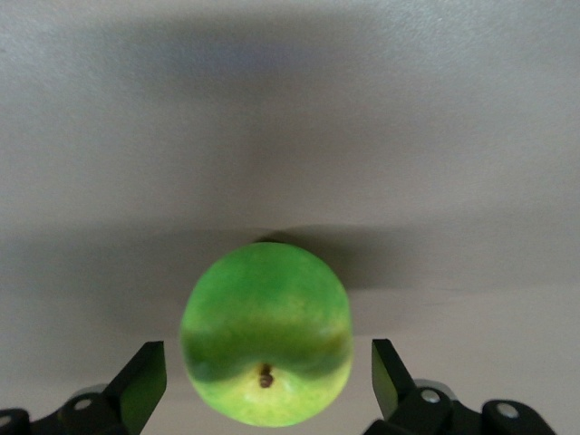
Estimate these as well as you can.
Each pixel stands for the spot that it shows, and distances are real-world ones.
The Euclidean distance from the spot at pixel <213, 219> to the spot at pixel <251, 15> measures 10.0 centimetres.
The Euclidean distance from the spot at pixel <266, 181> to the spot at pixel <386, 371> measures 10.2 centimetres.
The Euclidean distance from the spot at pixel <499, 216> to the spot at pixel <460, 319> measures 7.0 centimetres.
